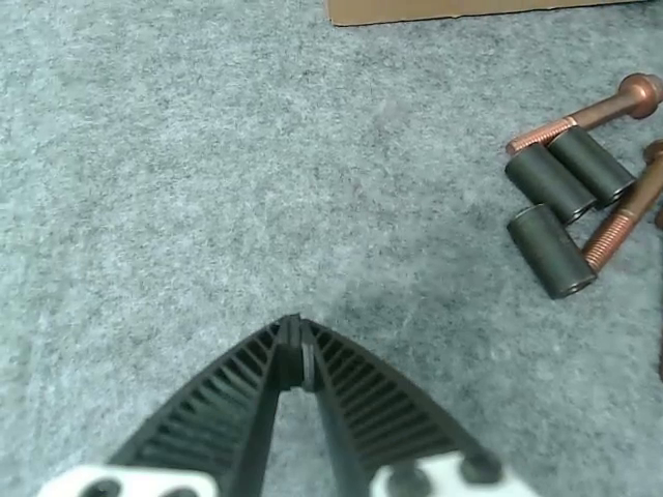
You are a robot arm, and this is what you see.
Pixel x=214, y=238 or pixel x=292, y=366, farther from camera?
Pixel x=214, y=238.

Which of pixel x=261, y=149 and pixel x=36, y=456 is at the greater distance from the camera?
Pixel x=261, y=149.

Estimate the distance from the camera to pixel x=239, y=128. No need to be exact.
9 inches.

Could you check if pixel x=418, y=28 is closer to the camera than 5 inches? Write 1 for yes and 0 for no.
0

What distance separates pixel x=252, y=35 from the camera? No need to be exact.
10 inches.

